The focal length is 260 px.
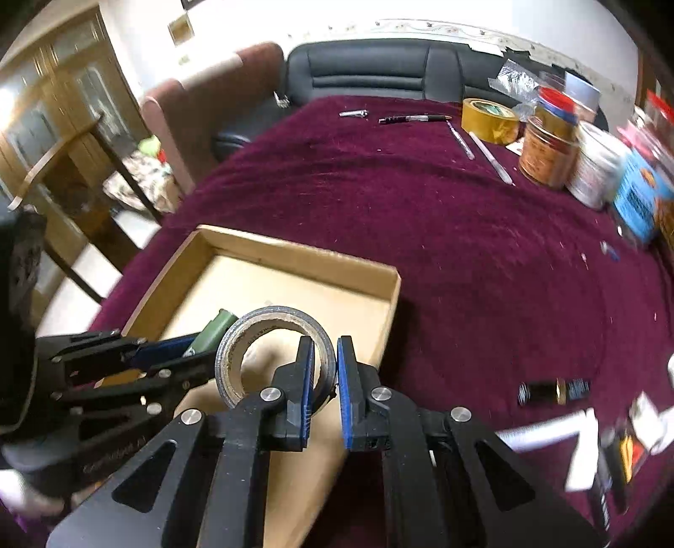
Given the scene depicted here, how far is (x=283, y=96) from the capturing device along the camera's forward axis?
1265 mm

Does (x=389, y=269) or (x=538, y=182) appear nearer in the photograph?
(x=389, y=269)

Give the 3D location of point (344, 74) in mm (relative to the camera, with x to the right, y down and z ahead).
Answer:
(108, -1055, 1058)

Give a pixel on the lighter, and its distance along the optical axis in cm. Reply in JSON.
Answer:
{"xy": [213, 331], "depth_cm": 14.8}

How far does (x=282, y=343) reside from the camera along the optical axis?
19.0cm

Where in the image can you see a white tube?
(548,430)

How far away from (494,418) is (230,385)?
169 millimetres

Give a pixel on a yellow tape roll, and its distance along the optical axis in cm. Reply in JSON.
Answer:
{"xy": [489, 120], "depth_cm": 29.4}

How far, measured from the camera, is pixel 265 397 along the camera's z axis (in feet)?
0.233

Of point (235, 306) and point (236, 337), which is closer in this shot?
point (236, 337)

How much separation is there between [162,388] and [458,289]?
0.211 meters

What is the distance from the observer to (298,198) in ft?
0.948

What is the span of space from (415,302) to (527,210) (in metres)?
0.191

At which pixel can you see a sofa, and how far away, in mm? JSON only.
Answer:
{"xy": [379, 72], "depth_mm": 977}

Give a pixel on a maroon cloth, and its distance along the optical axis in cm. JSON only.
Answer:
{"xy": [464, 236], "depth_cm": 22.1}

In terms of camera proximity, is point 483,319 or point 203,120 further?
point 203,120

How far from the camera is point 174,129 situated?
0.906 meters

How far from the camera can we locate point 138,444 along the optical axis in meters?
0.062

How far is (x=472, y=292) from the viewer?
18.8cm

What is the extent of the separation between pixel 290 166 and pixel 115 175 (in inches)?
102.27

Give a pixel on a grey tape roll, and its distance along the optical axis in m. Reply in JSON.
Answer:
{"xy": [236, 346], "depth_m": 0.121}

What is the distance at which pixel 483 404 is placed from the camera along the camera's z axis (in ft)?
0.454

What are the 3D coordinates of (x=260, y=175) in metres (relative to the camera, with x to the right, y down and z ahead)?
(-0.087, -0.138, 0.330)
